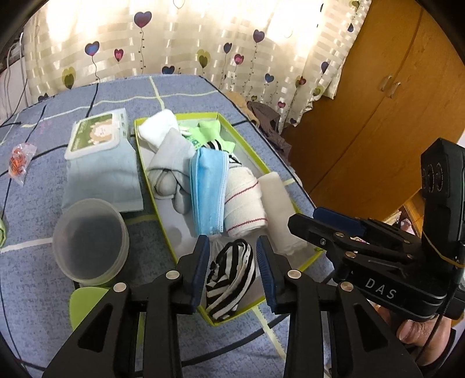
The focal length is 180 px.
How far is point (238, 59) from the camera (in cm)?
57.3
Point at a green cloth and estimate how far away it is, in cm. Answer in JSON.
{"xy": [207, 131], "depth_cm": 27.5}
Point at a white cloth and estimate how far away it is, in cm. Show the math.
Location: (276, 202)
Edge pixels: (264, 175), (293, 253)
Size in the image = sqrt((293 - 264)^2 + (253 - 175)^2) = 83 px
Physical size: about 10.0 cm
Distance from the camera = focal length * physical size / size in the image = 180 * 10.0 / 83 = 21.7 cm
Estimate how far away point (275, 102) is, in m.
0.818
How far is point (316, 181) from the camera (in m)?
0.958
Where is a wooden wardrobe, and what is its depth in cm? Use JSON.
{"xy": [359, 146], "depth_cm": 68.1}
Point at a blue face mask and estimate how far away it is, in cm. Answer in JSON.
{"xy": [209, 164], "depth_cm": 15.2}
